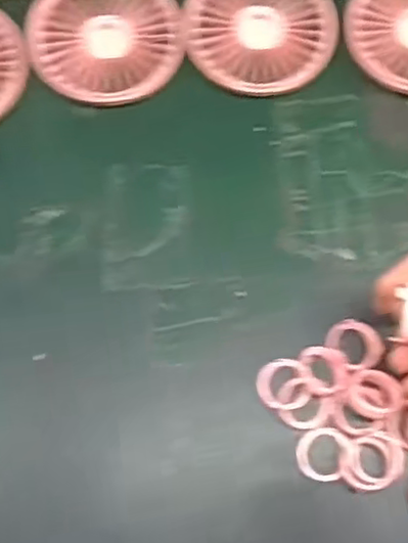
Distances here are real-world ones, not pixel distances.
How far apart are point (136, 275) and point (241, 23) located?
17.1cm

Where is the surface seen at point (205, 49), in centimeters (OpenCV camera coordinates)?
(0.2, -13.6, 41.9)

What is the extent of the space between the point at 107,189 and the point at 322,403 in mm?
179

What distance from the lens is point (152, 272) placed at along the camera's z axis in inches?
15.60

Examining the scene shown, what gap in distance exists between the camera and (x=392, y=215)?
38.9 cm

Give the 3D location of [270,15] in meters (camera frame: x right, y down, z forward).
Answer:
(0.042, -0.159, 0.421)

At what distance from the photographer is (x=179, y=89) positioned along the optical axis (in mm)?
422

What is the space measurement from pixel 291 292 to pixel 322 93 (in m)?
0.126

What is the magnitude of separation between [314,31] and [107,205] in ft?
0.549

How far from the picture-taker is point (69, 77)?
42.3cm

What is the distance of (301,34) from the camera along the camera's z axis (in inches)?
16.45

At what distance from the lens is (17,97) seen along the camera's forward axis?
1.407 feet

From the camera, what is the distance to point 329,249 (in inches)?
15.22

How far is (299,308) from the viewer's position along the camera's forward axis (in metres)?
0.411

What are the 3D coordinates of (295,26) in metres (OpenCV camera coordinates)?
(0.058, -0.153, 0.419)

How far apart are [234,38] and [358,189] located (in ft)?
0.402

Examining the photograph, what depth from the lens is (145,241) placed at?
1.306ft

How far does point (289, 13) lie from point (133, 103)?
0.113 metres
